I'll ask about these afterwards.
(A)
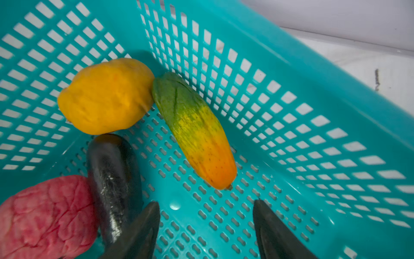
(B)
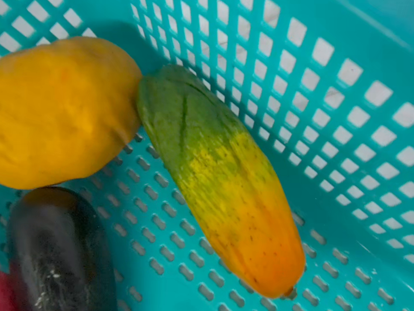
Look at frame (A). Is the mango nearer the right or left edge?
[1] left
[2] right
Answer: [1] left
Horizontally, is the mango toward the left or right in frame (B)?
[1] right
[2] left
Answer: [2] left
